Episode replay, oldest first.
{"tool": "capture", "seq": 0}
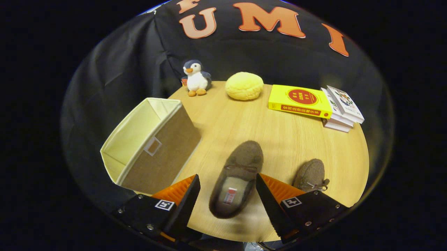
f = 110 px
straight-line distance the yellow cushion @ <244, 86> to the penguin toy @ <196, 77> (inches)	10.5
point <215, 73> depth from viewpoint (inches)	28.7
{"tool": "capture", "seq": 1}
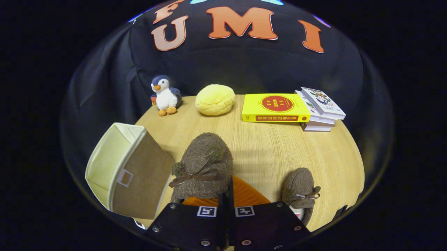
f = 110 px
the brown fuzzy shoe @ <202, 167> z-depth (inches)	4.7
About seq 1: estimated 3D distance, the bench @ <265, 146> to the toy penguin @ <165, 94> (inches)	20.1
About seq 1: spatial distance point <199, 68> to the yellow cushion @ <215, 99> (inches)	13.9
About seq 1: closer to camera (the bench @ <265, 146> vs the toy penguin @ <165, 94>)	bench
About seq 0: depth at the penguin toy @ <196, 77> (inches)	20.4
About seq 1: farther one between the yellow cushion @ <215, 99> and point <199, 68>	point <199, 68>
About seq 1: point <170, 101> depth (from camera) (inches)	19.7
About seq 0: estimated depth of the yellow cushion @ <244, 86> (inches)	16.8
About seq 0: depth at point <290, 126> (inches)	14.1
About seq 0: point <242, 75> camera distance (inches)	17.4
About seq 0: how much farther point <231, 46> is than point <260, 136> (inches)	6.0
